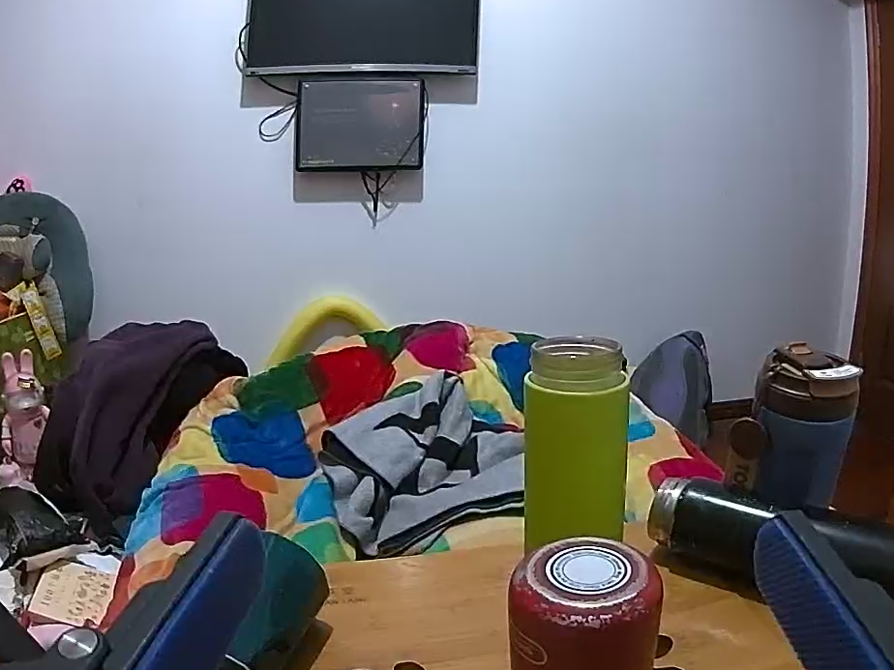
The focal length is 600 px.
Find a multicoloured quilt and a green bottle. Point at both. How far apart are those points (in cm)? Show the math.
Multicoloured quilt: at (239, 454), depth ~ 80.3 cm
Green bottle: at (578, 380), depth ~ 32.4 cm
Difference in the image plane ~ 45.6 cm
Depth difference = 80.3 - 32.4 = 47.9 cm
Distance = sqrt(difference in the image plane**2 + depth difference**2) = sqrt(45.6**2 + 47.9**2) = 66.1 cm
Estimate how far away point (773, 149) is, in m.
2.20
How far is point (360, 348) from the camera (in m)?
1.01
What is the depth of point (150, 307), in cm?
173.1
